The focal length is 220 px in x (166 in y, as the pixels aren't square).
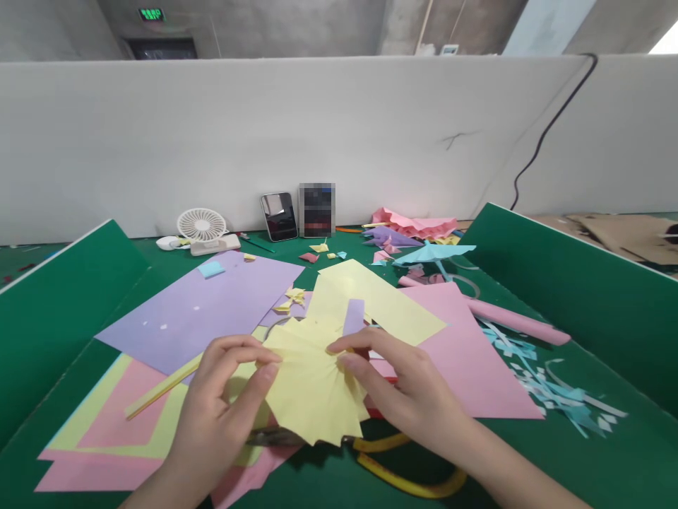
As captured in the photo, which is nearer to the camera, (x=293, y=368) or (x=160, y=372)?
(x=293, y=368)

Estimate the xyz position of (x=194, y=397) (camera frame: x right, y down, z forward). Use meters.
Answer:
(-0.101, 0.133, 0.141)

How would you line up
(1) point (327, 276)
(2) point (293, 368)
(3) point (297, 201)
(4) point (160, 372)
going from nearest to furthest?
(2) point (293, 368)
(4) point (160, 372)
(1) point (327, 276)
(3) point (297, 201)

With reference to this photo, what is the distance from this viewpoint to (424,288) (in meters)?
0.408

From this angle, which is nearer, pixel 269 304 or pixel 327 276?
pixel 269 304

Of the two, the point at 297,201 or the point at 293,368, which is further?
the point at 297,201

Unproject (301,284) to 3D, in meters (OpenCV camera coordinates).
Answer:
(-0.071, 0.073, 0.404)

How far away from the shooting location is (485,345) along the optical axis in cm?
33.7

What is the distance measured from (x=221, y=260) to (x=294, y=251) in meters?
0.165

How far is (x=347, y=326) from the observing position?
33.7cm

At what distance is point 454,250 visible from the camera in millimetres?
411

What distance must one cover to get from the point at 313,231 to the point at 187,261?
32.0 centimetres

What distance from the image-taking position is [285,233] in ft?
2.090

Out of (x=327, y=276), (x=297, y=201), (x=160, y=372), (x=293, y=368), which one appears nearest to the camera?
(x=293, y=368)

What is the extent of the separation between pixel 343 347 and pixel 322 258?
1.039 feet

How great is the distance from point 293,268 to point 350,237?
0.654 ft

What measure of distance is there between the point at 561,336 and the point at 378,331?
30.4 cm

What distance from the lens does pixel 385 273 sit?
46.1cm

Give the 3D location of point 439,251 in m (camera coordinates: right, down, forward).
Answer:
(0.166, -0.006, 0.412)

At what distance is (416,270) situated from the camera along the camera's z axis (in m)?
0.479

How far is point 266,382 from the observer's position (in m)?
0.164

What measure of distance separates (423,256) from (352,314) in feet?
0.598

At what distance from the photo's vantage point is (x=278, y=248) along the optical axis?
1.661ft
